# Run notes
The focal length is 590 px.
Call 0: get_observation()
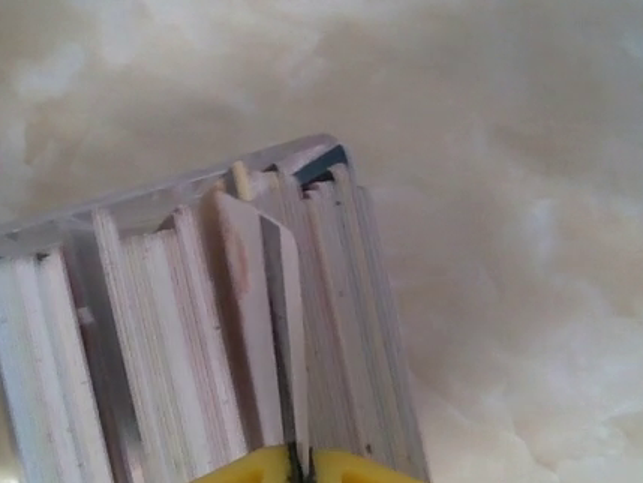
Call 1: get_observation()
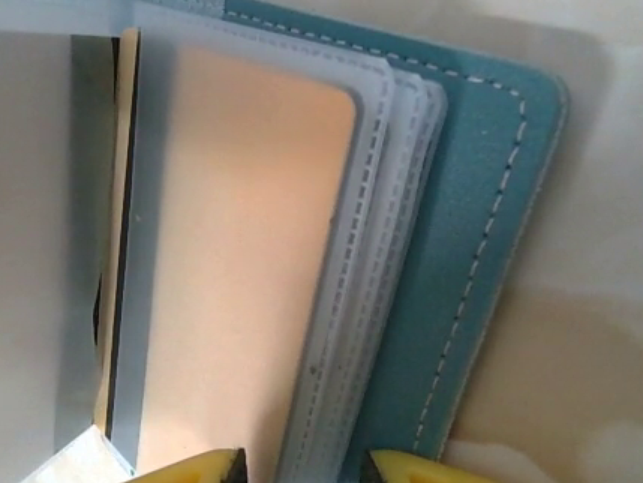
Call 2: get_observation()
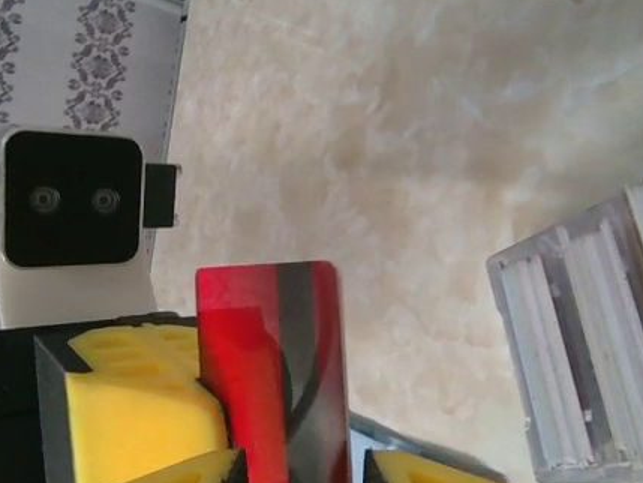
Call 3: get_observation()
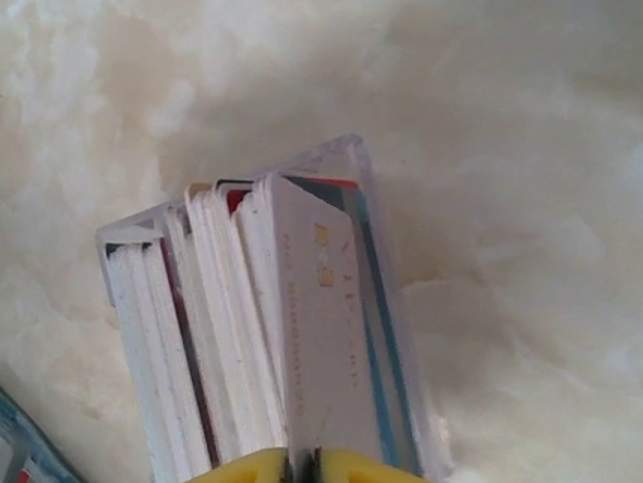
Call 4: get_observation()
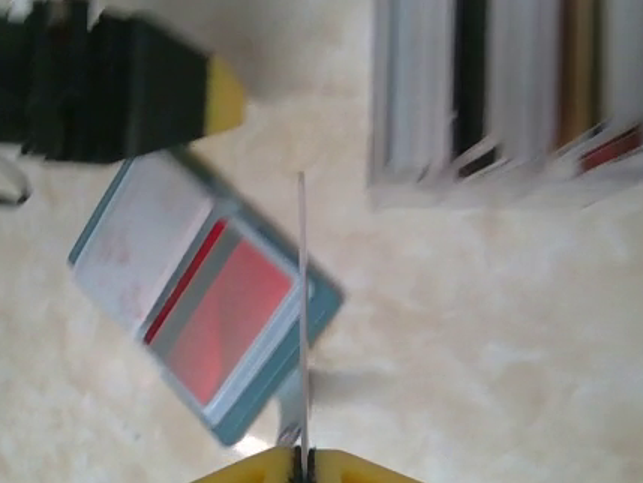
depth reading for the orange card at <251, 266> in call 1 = 9 cm.
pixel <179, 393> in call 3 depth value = 16 cm.
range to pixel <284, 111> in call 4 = 30 cm.
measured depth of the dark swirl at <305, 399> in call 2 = 10 cm.
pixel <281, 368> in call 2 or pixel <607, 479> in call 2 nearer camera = Pixel <281, 368> in call 2.
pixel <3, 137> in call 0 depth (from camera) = 19 cm.
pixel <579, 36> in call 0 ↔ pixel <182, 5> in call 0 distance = 12 cm.
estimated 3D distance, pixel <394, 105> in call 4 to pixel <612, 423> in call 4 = 15 cm.
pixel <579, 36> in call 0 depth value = 17 cm.
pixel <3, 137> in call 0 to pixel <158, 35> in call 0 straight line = 6 cm.
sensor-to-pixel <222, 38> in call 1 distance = 9 cm.
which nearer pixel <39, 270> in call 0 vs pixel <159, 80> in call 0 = Pixel <39, 270> in call 0.
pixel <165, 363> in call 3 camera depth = 16 cm.
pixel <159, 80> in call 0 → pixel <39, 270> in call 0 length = 8 cm.
